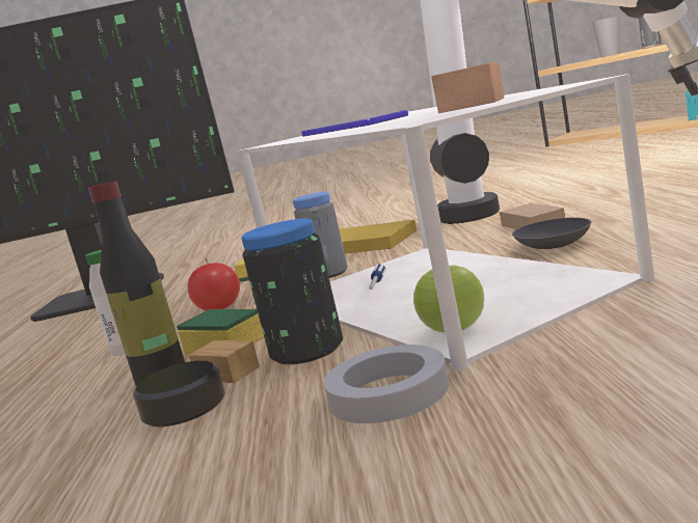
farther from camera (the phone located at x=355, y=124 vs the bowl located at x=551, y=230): the bowl
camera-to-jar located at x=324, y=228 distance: 108.9 cm
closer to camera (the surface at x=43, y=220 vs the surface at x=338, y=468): the surface at x=338, y=468
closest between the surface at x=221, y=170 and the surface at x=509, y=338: the surface at x=509, y=338
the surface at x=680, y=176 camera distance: 127.3 cm
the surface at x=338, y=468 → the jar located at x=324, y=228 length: 60.7 cm
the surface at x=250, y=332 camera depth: 86.1 cm
